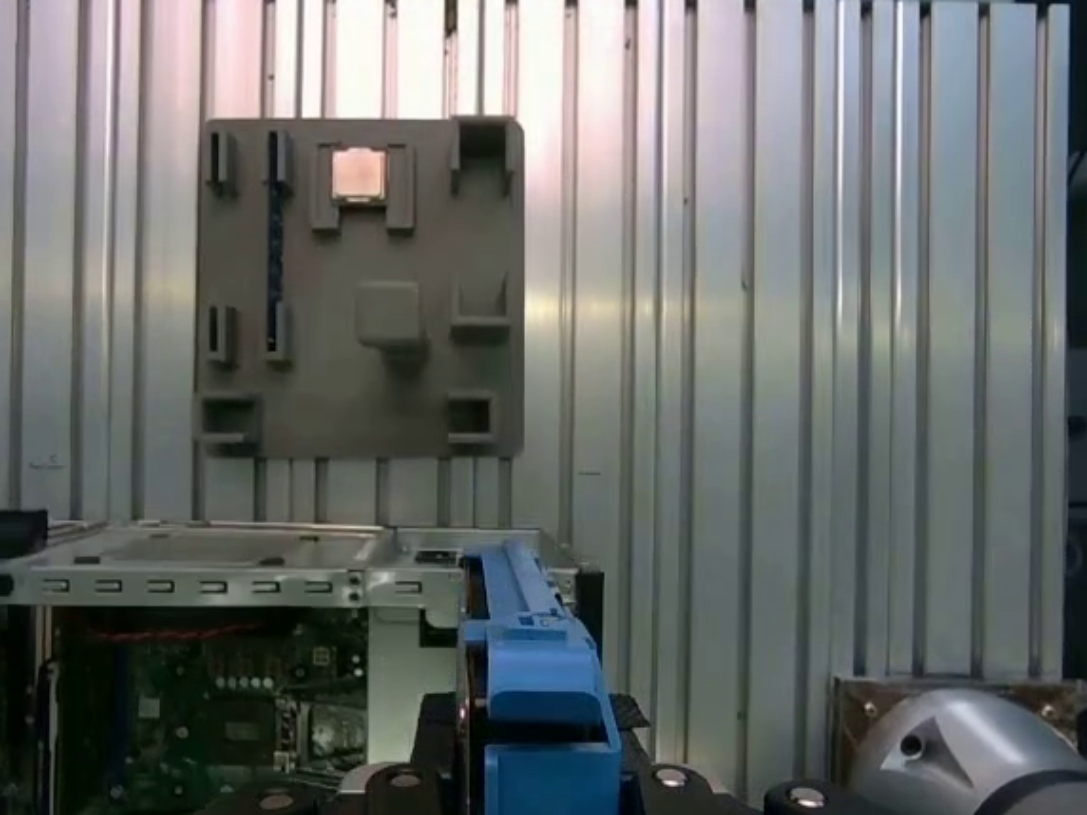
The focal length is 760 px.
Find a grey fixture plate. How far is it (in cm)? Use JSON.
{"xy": [375, 342], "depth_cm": 34.8}
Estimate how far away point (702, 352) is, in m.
0.495
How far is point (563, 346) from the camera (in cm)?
49.7
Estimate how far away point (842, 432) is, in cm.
49.8
